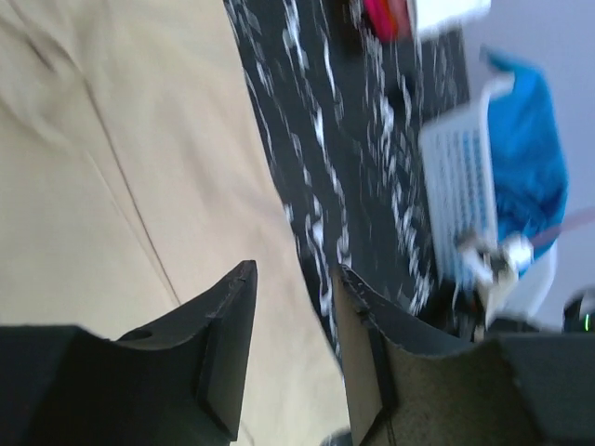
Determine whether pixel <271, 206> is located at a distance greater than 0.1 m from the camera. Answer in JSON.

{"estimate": true}

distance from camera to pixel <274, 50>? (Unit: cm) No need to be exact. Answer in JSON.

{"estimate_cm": 33}

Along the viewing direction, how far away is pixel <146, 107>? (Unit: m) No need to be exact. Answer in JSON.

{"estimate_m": 0.25}

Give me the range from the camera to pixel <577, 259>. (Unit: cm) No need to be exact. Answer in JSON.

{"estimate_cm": 65}

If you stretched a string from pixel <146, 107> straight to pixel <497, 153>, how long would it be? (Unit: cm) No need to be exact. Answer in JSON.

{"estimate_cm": 49}

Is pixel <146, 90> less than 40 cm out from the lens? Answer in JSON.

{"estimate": true}

